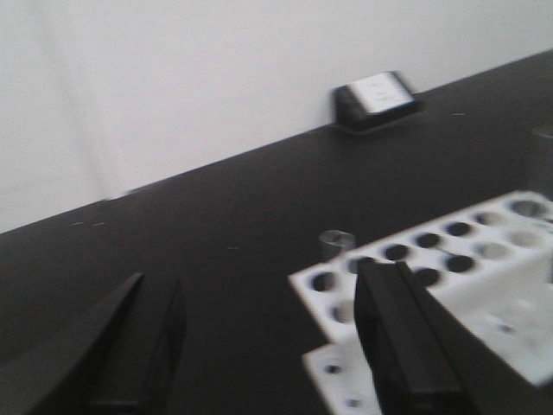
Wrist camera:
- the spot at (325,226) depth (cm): 53.8
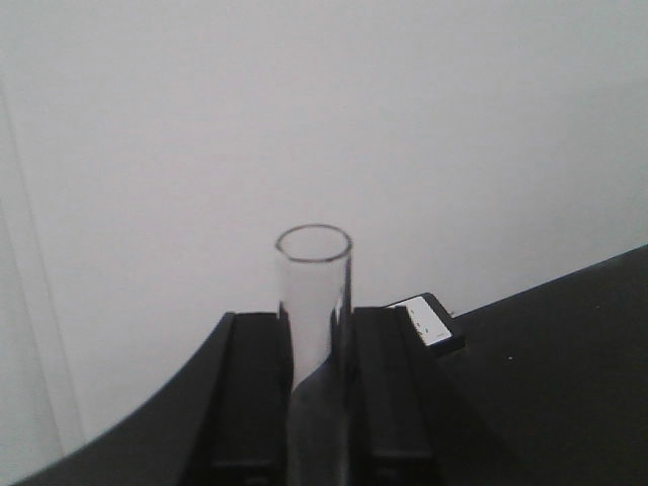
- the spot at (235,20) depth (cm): 63.1
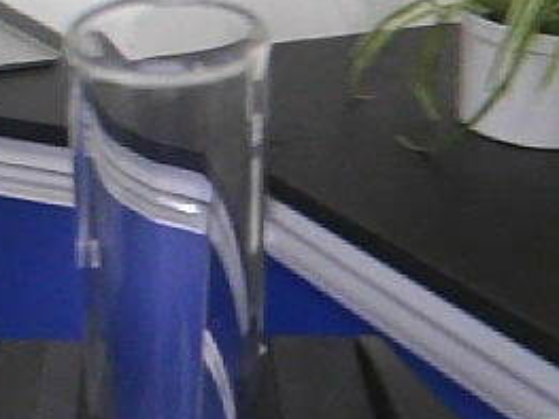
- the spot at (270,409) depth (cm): 10.2
